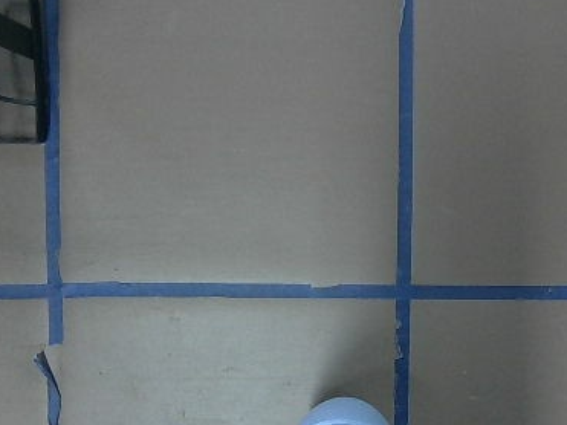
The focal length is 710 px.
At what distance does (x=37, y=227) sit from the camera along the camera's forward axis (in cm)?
51.1

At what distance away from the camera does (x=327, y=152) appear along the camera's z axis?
1.611 ft

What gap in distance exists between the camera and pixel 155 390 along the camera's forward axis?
1.644 ft

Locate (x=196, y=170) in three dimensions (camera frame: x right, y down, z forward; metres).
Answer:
(-0.059, -0.029, 0.500)

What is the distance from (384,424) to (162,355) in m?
0.165

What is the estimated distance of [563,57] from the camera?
0.475 metres

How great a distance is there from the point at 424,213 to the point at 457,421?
0.148 metres

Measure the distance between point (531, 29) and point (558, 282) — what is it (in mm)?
174

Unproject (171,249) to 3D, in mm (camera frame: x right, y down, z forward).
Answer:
(-77, 26, 501)

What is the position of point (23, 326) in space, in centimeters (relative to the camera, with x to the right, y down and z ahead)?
(-17.9, 8.0, 51.1)

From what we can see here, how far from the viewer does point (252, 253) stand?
496mm

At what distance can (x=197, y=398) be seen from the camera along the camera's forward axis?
49.8 cm

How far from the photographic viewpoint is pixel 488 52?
18.92 inches

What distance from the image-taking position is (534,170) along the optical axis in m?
0.476

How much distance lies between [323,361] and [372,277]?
0.223 ft

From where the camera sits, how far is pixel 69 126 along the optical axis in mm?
509

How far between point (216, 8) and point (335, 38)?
0.274 ft

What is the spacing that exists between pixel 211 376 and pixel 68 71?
0.760 feet
